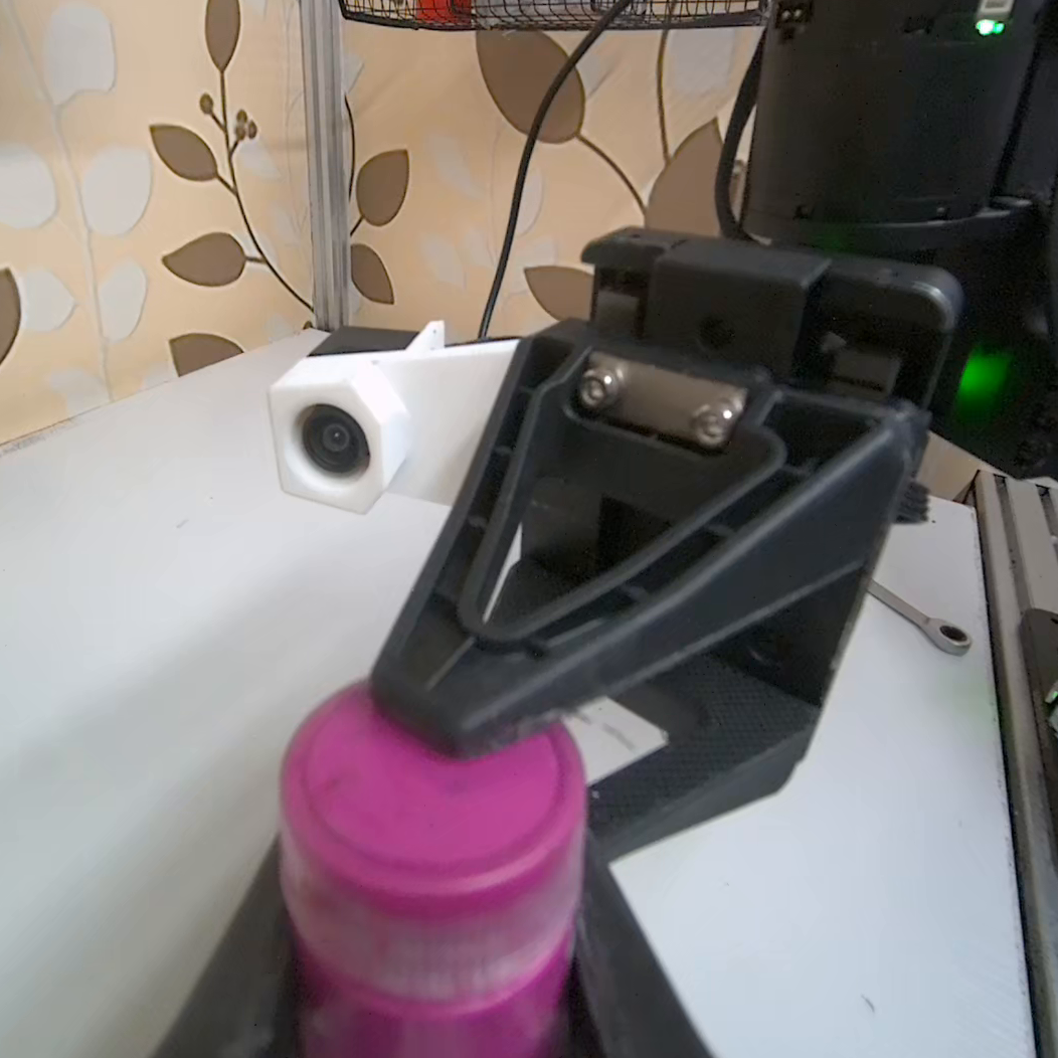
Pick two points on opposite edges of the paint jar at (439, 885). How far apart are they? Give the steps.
Actual size: about 3.2 cm
Edge pixels: (282, 885), (580, 885)
Size in pixels = 580 - 282 = 298 px
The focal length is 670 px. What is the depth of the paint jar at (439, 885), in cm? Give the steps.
Depth = focal length * actual size / size in pixels = 670 * 3.2 / 298 = 7.2 cm
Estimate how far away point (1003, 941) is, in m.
0.257
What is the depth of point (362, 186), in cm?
83.2
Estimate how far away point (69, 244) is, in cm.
60.2
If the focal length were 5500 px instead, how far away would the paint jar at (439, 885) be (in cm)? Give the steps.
Depth = focal length * actual size / size in pixels = 5500 * 3.2 / 298 = 59.1 cm
